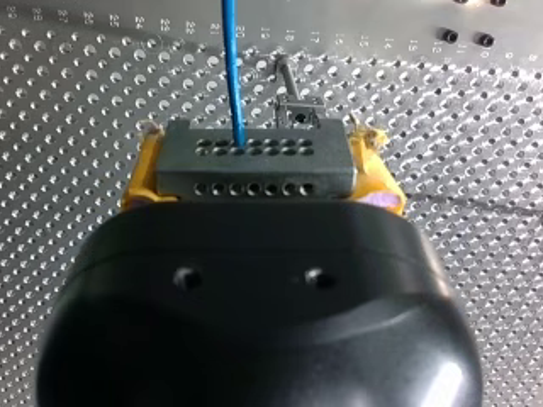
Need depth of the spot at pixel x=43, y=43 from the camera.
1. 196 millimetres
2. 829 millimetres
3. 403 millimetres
3
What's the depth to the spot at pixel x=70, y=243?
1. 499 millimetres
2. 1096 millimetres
1
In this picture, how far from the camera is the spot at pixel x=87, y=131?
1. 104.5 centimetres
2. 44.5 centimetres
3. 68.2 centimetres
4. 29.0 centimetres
2
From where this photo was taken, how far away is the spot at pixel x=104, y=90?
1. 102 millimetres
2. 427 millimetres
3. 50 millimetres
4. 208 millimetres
2
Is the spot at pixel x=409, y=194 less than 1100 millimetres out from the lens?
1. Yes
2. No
1
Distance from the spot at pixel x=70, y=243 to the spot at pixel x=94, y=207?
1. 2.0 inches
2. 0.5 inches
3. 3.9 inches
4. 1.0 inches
1
